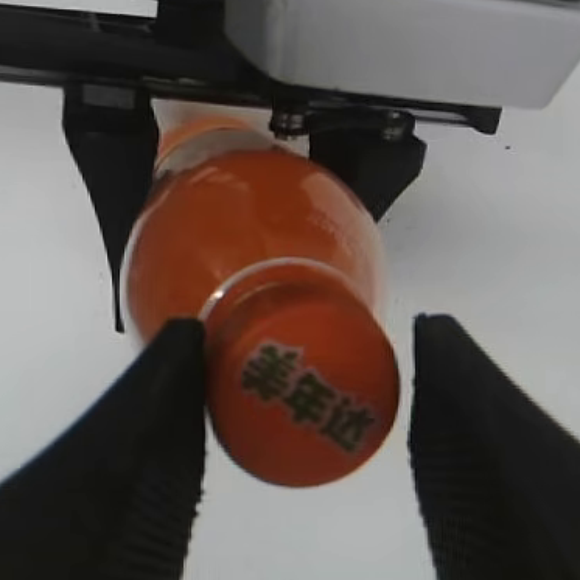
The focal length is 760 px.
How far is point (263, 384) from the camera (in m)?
0.107
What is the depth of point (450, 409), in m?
0.096
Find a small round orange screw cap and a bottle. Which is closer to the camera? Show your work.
Small round orange screw cap: at (303, 372), depth ≈ 10.7 cm
Bottle: at (251, 243), depth ≈ 14.1 cm
Compare the depths: 10.7 < 14.1
Closer: small round orange screw cap
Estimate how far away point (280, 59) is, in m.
0.130
